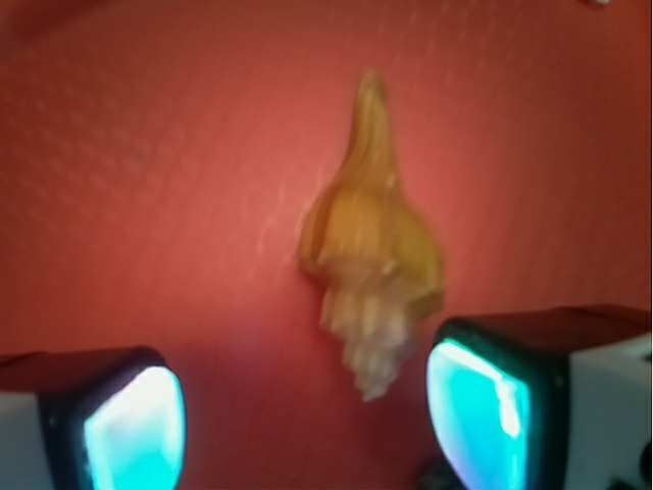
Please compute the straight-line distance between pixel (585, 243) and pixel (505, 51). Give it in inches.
2.6 inches
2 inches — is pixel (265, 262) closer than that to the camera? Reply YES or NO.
NO
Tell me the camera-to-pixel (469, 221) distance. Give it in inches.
3.8 inches
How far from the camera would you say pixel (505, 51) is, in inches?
4.0 inches
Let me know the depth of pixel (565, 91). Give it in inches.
3.9 inches
